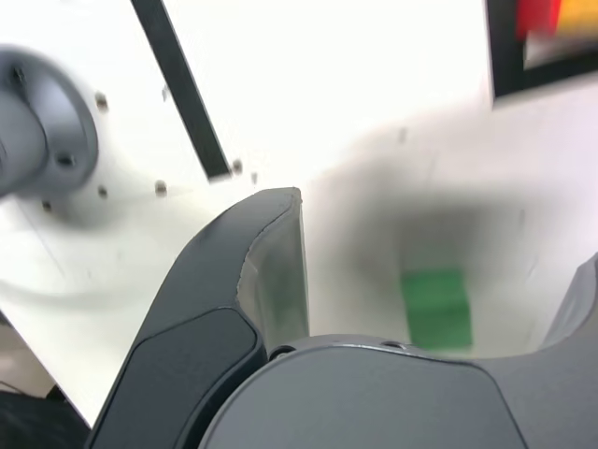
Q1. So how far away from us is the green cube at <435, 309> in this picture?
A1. 231 millimetres

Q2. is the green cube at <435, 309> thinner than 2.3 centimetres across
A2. No

